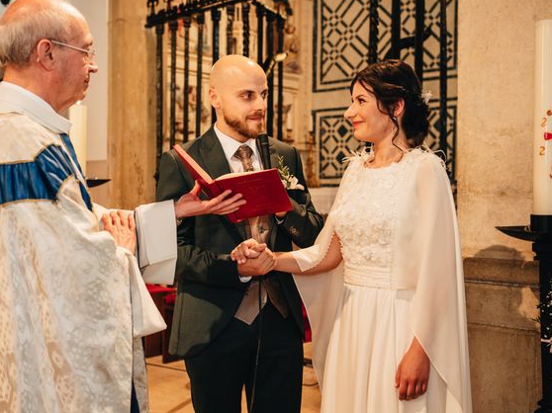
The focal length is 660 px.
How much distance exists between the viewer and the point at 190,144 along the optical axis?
2557 mm

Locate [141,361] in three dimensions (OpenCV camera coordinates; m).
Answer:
(-0.40, 0.47, 1.99)

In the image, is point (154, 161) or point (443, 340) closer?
point (443, 340)

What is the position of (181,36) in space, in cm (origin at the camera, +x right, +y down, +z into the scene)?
(-79, -143, 550)

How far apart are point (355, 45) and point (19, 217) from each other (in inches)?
215

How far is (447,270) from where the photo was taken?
208 cm

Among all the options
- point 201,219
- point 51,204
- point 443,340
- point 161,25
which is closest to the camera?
point 51,204

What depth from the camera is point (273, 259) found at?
2.31 m

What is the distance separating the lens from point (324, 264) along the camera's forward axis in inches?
96.6

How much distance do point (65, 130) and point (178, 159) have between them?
0.56m

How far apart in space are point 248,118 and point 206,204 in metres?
0.49

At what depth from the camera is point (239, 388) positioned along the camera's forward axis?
7.99 feet

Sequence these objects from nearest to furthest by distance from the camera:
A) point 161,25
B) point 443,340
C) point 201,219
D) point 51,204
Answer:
point 51,204, point 443,340, point 201,219, point 161,25

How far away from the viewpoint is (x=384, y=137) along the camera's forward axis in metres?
2.31

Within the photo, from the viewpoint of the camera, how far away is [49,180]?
1.74 m

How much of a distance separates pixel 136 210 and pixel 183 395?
7.94ft

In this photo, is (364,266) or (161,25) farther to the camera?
(161,25)

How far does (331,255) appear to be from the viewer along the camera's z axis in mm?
2454

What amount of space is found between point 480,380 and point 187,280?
1249 millimetres

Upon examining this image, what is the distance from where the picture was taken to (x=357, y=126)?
7.52 feet

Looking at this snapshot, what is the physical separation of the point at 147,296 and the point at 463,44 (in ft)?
5.51

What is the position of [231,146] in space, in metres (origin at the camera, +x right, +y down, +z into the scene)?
(-0.17, -0.23, 2.52)

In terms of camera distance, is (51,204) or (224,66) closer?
(51,204)
